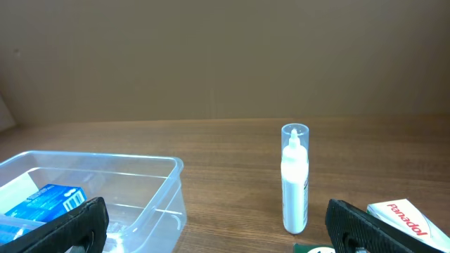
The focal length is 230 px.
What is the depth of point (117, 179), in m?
0.358
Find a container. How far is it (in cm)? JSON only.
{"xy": [135, 180], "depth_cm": 34.7}
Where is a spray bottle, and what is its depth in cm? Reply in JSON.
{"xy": [294, 131], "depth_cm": 24.9}
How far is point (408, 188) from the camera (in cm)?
33.8
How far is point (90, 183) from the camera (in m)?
0.378
